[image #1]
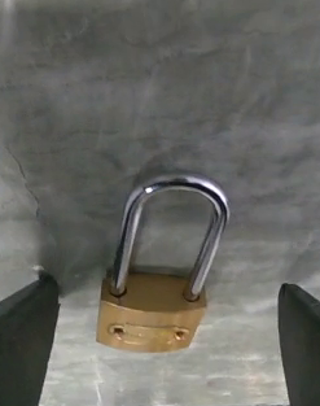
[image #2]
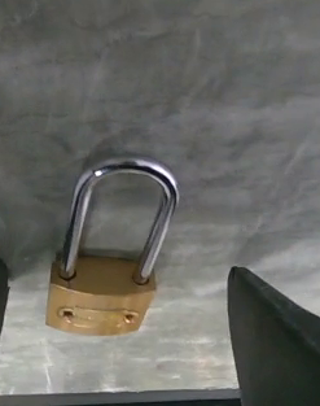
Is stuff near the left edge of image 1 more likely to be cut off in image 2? yes
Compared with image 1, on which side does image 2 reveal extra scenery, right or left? right
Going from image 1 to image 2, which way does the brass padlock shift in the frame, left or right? left
